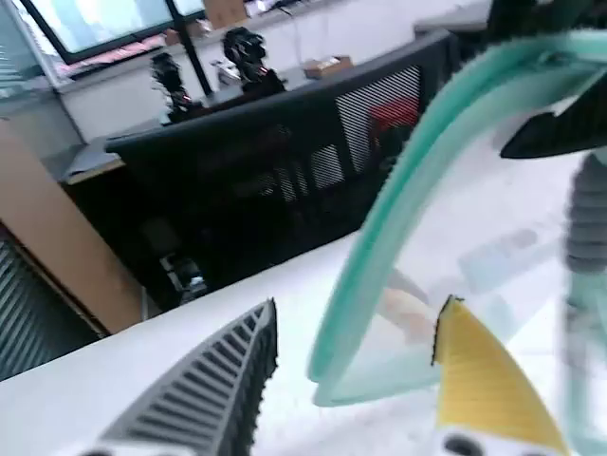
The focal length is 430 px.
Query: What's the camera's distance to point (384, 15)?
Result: 223.7 cm
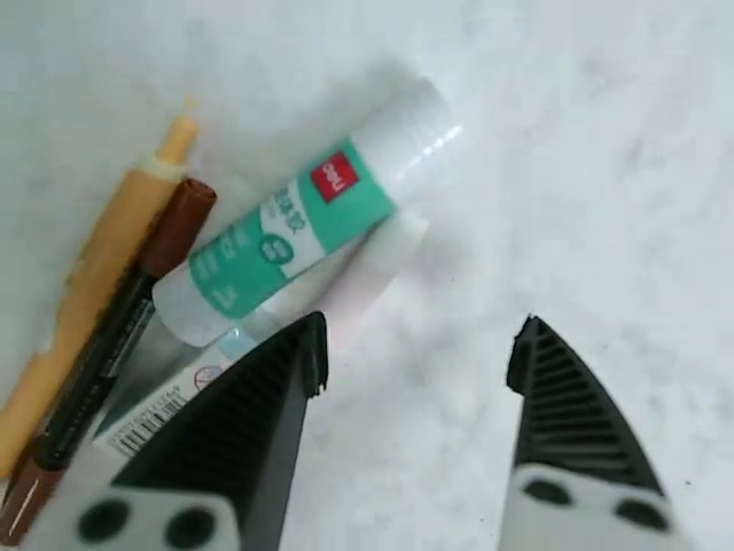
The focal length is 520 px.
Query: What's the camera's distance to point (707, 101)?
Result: 13.8 cm
